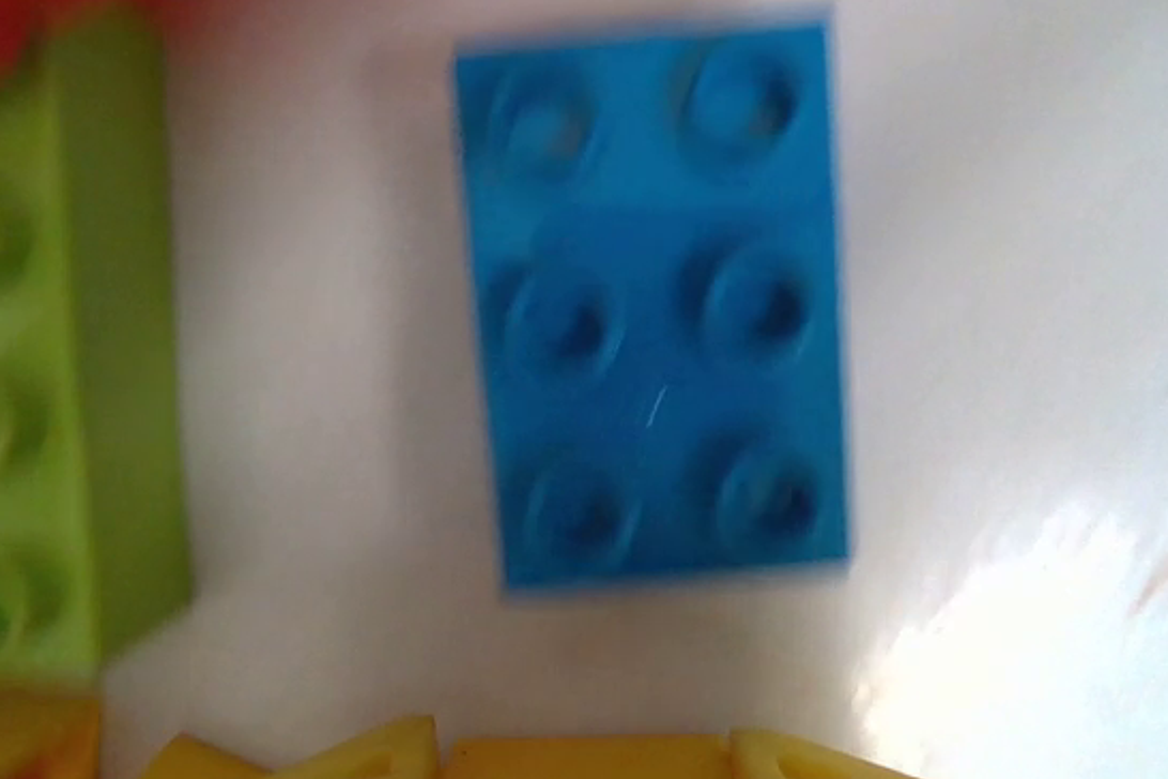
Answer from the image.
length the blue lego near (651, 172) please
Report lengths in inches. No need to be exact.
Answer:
2 inches
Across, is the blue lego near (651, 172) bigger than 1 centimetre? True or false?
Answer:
true
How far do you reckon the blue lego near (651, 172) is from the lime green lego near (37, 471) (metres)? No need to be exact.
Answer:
0.06 metres
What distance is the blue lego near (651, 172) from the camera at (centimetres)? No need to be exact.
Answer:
7 centimetres
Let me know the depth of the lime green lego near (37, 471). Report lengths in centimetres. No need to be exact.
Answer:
8 centimetres
